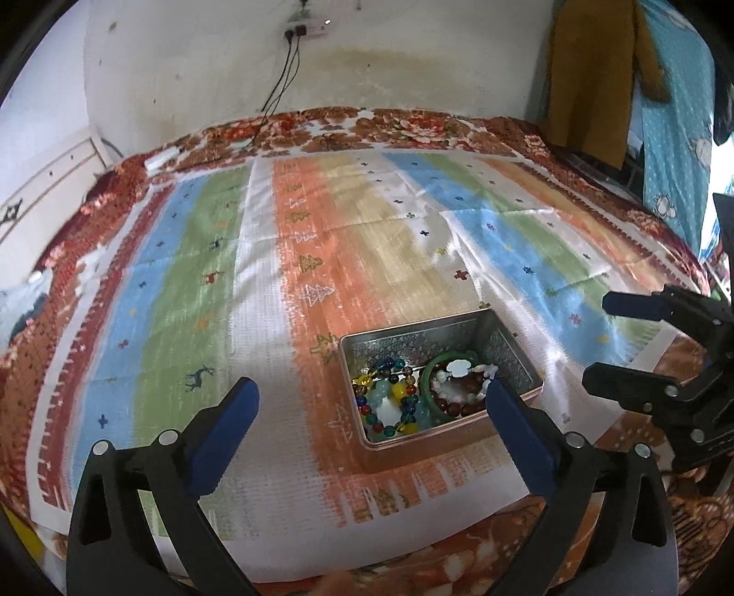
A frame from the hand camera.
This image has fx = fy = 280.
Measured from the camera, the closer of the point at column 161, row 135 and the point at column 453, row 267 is the point at column 453, row 267.
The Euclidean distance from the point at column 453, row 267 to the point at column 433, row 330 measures 180 millimeters.
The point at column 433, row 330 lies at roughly 235 millimeters from the camera.
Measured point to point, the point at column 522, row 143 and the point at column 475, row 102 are 294 millimeters apart.
